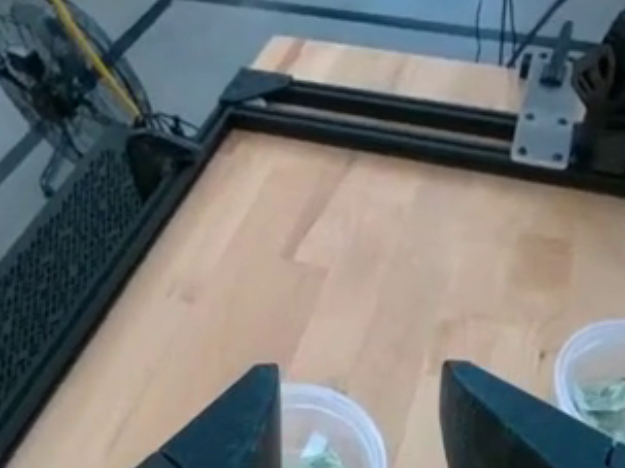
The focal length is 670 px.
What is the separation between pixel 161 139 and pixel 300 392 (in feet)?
1.042

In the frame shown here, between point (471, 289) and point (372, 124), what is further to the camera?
point (372, 124)

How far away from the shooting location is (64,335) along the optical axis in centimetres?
50.9

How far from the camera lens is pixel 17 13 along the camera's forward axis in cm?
158.0

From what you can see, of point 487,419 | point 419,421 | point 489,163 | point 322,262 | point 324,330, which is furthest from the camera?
point 489,163

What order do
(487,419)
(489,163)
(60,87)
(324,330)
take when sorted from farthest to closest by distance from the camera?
1. (60,87)
2. (489,163)
3. (324,330)
4. (487,419)

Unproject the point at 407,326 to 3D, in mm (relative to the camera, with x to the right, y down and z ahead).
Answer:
(74, 73, 524)

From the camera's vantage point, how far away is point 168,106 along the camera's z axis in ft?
7.466

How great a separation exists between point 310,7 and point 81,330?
239.4 cm

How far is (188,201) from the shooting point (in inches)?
25.06

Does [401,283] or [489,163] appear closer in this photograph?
[401,283]

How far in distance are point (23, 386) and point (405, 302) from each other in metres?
0.298

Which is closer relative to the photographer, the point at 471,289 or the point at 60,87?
the point at 471,289

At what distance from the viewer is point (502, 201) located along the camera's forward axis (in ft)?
2.033

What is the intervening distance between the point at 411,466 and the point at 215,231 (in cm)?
27.5

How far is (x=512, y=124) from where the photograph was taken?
67.0cm

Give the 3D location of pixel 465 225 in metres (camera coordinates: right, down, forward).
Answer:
(0.135, -0.007, 0.598)

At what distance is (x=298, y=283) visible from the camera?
559 mm

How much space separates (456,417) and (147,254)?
20.44 inches

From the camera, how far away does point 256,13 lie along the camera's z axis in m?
2.681

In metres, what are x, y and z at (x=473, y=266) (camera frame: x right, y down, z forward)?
(0.135, 0.028, 0.565)

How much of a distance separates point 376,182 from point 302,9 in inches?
87.02

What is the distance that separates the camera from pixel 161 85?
2.369 metres
